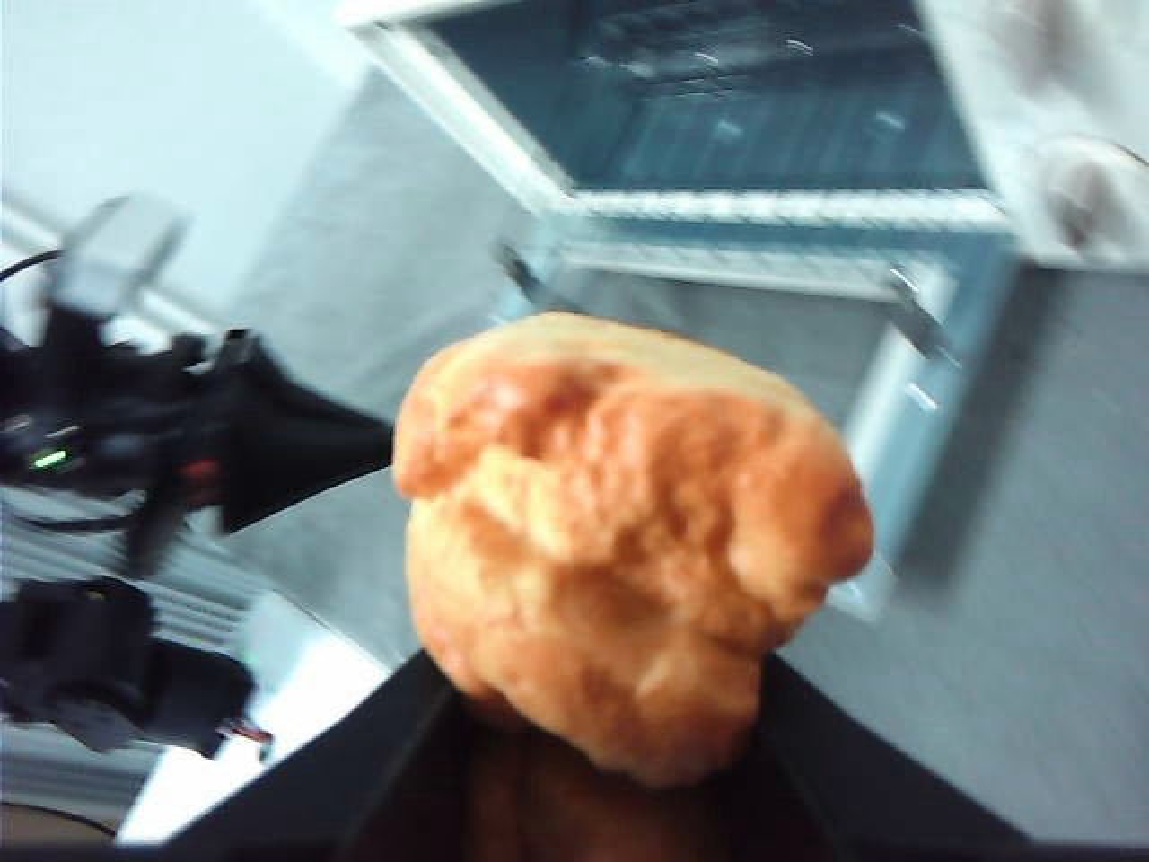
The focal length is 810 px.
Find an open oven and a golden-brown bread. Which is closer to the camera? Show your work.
Open oven: at (754, 108), depth: about 47.9 cm
Golden-brown bread: at (620, 528), depth: about 7.7 cm
Compare the depths: 7.7 < 47.9
Answer: golden-brown bread
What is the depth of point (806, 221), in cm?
39.1
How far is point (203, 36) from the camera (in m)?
1.336
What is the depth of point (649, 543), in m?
0.078
